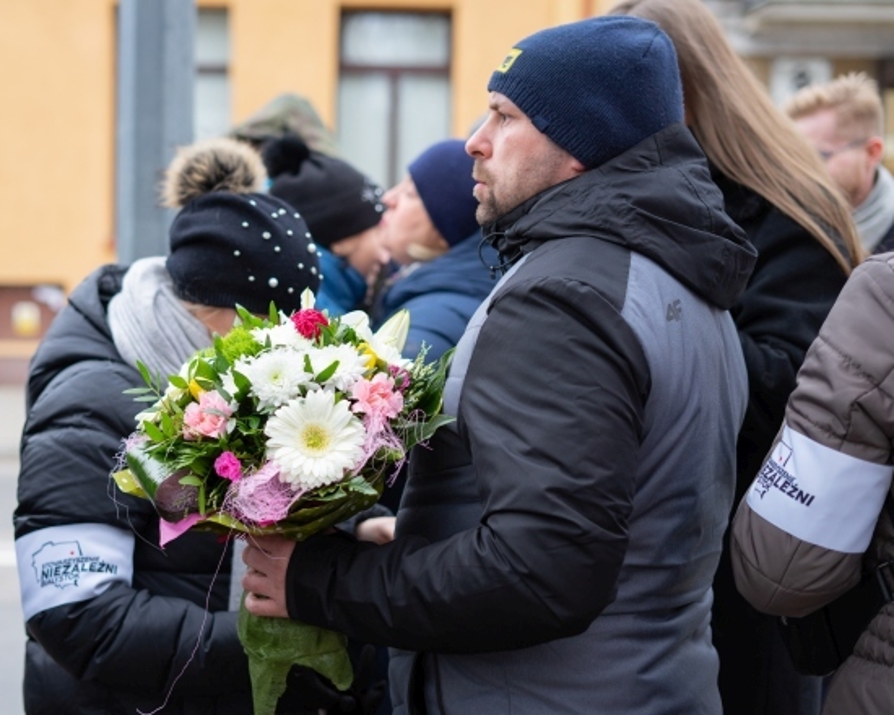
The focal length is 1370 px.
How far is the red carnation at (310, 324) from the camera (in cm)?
224.2
